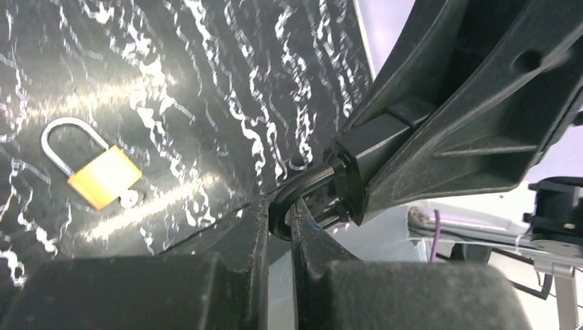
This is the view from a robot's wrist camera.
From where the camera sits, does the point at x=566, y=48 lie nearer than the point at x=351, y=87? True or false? True.
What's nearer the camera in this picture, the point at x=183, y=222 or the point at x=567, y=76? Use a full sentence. Of the point at x=183, y=222 and the point at x=567, y=76, the one in front from the camera's view is the point at x=567, y=76.
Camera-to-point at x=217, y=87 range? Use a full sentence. The point at x=217, y=87 sits 46.4 cm from the camera.
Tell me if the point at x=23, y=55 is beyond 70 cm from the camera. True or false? False.
